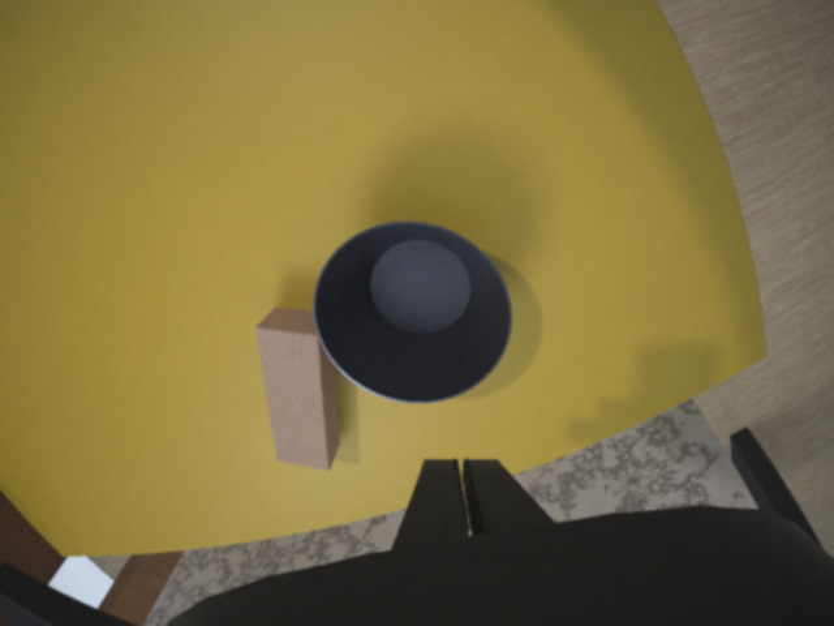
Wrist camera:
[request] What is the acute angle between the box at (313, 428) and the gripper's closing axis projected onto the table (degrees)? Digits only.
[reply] 88
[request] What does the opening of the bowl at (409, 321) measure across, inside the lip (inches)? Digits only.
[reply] 4
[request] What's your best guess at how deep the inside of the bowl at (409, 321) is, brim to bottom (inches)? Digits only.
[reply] 2
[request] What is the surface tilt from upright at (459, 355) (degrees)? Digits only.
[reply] 24
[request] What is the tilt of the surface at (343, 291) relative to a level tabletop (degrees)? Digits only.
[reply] 66
